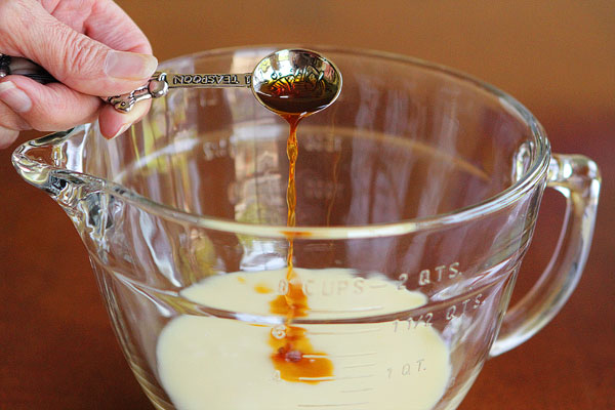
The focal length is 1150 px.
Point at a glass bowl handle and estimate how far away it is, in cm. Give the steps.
Location: (565, 252)
Edge pixels: (497, 355), (589, 160)
Size in the image = sqrt((589 - 497)**2 + (355 - 160)**2) = 216 px
Real size ~ 9.7 cm
Depth = focal length * real size / size in the image = 1150 * 9.7 / 216 = 51.6 cm
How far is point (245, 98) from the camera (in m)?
0.60
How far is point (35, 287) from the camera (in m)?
0.58
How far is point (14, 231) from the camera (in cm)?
62.5
